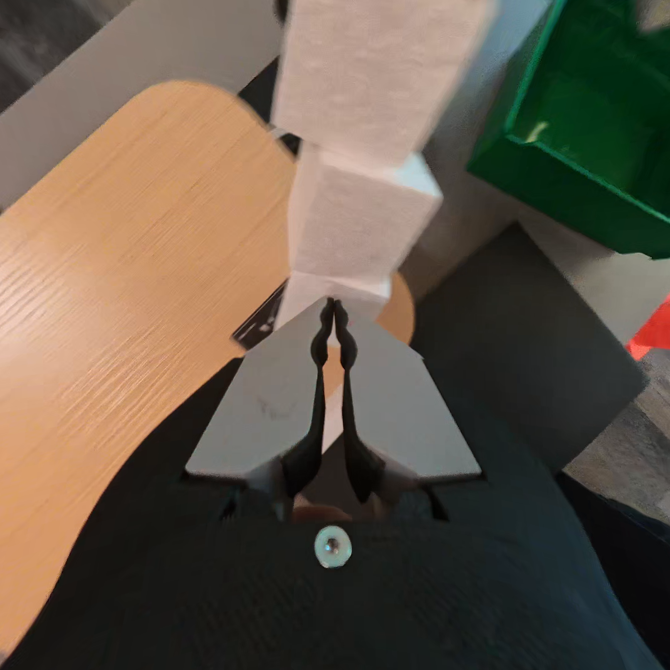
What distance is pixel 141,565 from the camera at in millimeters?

48 millimeters

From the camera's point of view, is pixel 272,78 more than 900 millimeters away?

nope

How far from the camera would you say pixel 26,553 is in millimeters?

191 millimeters

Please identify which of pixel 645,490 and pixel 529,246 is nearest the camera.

pixel 529,246

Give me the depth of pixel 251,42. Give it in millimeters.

369 millimeters

